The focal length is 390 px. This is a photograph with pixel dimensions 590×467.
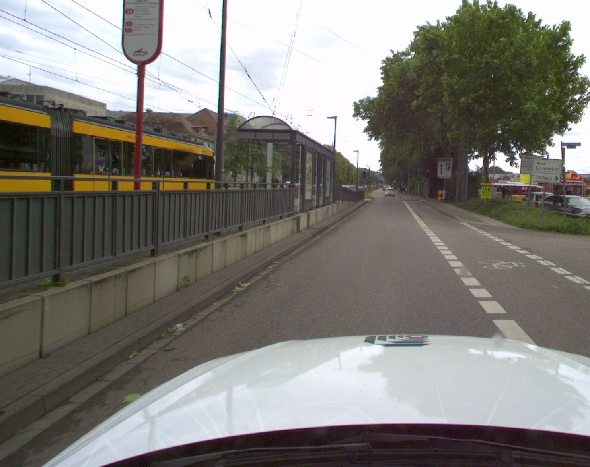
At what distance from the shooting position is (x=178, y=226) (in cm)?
601

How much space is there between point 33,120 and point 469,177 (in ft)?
99.1

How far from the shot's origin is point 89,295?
4302 millimetres

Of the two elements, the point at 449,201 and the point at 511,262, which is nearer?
the point at 511,262

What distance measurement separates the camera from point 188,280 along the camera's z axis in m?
6.00

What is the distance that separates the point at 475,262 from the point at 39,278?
257 inches

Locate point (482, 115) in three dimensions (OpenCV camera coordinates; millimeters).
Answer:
(9634, -5955, 18129)

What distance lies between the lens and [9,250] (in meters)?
3.73

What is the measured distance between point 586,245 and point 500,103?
1479 centimetres

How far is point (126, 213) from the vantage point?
4990 mm

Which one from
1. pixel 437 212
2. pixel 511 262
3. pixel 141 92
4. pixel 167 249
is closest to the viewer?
pixel 141 92

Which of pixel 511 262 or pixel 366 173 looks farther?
pixel 366 173

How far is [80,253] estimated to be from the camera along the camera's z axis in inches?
174

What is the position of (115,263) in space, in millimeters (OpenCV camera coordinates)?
(-1915, 299, 5090)

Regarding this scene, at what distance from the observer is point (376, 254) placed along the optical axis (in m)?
8.74

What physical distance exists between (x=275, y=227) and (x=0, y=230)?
6619 mm

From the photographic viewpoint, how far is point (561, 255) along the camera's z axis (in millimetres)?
7781

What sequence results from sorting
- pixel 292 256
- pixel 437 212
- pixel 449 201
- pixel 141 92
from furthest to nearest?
pixel 449 201 → pixel 437 212 → pixel 292 256 → pixel 141 92

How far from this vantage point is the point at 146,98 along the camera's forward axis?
563 centimetres

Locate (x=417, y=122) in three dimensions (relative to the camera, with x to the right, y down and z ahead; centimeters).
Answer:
(1264, -1129, 3794)

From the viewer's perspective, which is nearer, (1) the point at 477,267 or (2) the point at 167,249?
(2) the point at 167,249

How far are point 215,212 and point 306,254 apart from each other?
8.69 feet

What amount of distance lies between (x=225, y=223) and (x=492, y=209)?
57.6 ft
